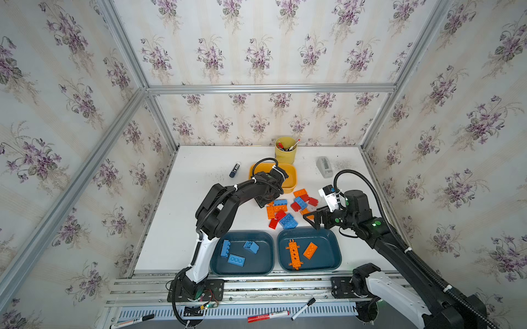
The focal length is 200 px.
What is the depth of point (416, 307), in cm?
48.6
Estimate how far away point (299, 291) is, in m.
0.751
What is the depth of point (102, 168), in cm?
72.3
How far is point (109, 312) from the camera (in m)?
0.701
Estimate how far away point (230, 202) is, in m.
0.540
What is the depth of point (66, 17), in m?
0.591
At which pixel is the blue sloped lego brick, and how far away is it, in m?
(252, 246), 0.814 m
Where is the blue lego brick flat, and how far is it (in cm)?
(224, 253), 79.8 cm
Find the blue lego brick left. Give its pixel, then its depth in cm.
(237, 260), 80.4 cm
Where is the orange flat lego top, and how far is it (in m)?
(301, 192), 1.019 m
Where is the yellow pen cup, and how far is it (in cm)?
(286, 147), 109.7 cm
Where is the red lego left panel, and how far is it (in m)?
(294, 206), 0.970 m
